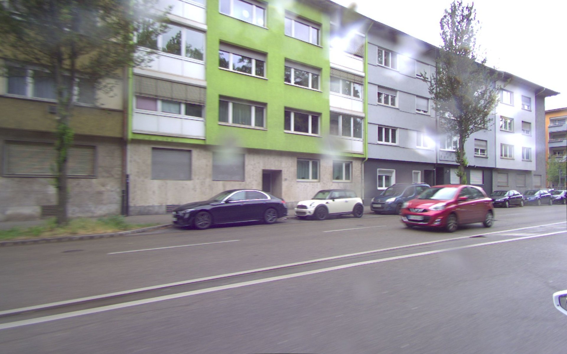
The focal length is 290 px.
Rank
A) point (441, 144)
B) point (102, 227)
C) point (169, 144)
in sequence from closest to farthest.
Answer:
point (102, 227)
point (169, 144)
point (441, 144)

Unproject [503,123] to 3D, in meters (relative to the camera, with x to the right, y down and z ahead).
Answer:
(24.53, -6.06, 32.70)

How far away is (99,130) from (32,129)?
2.19m

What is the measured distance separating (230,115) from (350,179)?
32.4 ft

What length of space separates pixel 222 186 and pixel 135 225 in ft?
18.5

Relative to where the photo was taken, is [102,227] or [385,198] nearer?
[102,227]

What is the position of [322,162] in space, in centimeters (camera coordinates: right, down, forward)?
(251, -104, 1964)

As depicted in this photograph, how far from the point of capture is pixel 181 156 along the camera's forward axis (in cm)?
1481

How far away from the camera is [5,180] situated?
36.6 ft

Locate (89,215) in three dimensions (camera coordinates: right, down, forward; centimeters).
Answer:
(-853, 153, 1260)

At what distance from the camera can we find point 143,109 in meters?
13.6

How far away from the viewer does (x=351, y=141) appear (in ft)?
68.4

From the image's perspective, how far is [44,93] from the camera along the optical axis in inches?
471

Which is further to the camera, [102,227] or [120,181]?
[120,181]

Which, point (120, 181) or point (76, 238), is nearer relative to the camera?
point (76, 238)

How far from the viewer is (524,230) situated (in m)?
9.54

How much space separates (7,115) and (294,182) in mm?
13511

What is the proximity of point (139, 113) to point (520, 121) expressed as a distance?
4076 centimetres

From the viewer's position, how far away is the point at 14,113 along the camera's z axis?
1109 centimetres

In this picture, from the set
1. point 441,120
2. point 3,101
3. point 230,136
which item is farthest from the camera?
point 441,120

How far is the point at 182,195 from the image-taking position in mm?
14708

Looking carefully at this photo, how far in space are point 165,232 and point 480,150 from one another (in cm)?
3232

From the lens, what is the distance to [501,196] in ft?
76.2
